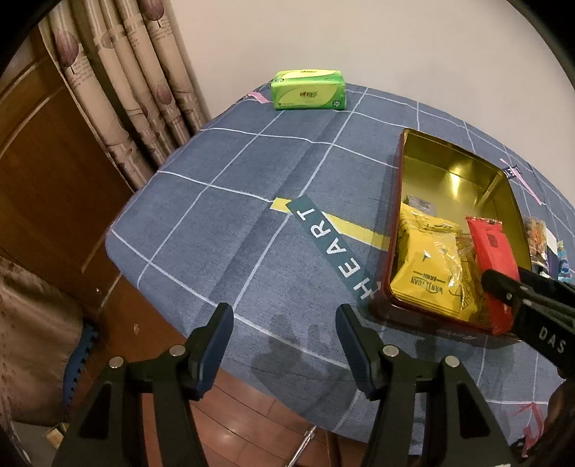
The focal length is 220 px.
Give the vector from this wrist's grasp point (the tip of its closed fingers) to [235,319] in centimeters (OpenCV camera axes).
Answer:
(-4.1, 2.7, 5.1)

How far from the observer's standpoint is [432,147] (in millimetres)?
228

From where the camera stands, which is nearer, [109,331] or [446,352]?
[446,352]

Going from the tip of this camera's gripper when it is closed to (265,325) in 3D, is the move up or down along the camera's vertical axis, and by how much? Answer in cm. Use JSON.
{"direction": "down", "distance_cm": 3.0}

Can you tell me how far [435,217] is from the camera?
177 mm

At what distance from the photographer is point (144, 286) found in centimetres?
21.0

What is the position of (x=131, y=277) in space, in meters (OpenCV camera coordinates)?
(-0.182, 0.035, 0.218)

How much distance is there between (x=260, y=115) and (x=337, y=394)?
428mm

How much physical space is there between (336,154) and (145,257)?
277 mm

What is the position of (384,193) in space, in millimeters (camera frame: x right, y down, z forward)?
(118, -63, 234)

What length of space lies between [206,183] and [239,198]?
0.063 meters

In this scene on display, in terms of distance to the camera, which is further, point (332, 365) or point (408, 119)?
point (408, 119)

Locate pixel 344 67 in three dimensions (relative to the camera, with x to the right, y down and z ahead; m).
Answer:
(0.146, -0.437, 0.387)

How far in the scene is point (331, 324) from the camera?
0.172 m

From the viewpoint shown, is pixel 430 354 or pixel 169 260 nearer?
pixel 430 354

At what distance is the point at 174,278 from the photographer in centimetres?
21.0

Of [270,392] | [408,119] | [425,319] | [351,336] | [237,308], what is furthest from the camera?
[408,119]

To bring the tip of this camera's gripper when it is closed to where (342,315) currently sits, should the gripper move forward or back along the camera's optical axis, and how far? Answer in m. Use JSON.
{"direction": "back", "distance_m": 0.029}

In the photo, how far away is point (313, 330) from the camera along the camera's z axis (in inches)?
6.75

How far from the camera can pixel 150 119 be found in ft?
1.803

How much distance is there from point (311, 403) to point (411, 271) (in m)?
0.128

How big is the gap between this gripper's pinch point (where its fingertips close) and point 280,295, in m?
0.059

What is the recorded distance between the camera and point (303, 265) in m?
0.200

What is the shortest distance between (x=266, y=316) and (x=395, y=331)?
0.112 metres

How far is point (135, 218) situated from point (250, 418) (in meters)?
0.639

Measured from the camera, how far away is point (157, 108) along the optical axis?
0.555 meters

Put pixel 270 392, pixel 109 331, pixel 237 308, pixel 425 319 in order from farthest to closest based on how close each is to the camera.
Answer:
pixel 109 331 > pixel 237 308 > pixel 270 392 > pixel 425 319
